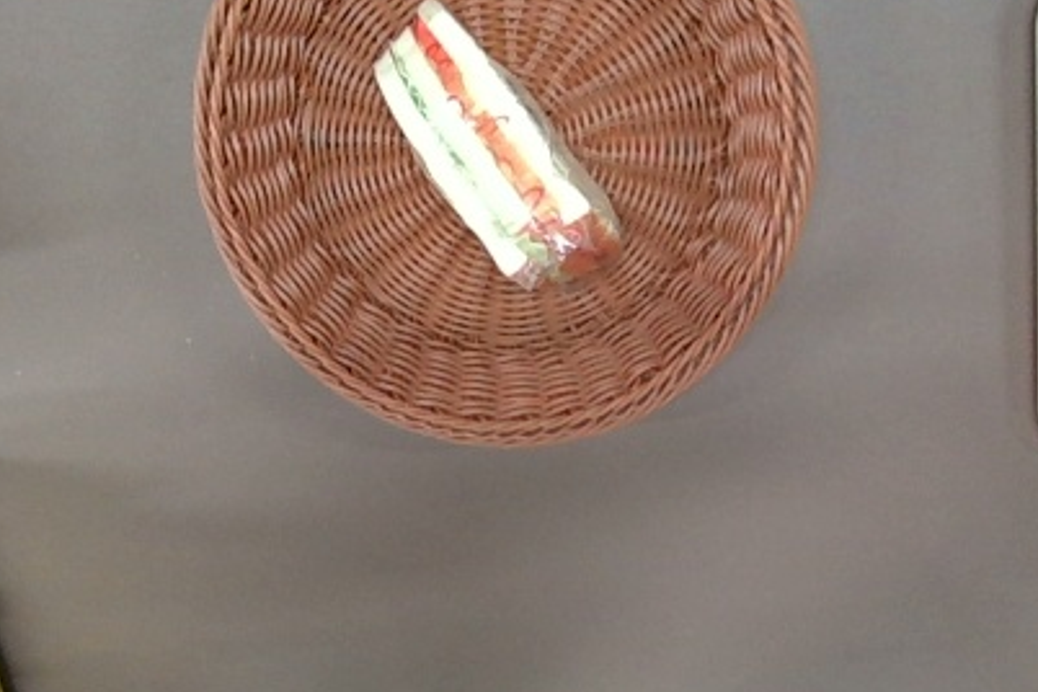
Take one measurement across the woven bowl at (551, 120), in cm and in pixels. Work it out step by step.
Physical size ~ 28.7 cm
Endpoints: (197, 120), (814, 120)
Size in the image = 814 - 197 = 617 px
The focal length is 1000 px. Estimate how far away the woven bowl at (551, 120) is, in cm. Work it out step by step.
Depth = focal length * physical size / size in the image = 1000 * 28.7 / 617 = 46.5 cm
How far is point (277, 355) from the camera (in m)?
0.56
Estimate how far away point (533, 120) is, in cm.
42.7
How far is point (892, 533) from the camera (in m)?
0.59
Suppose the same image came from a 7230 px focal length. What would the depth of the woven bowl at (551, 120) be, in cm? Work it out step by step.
Depth = focal length * physical size / size in the image = 7230 * 28.7 / 617 = 336.3 cm
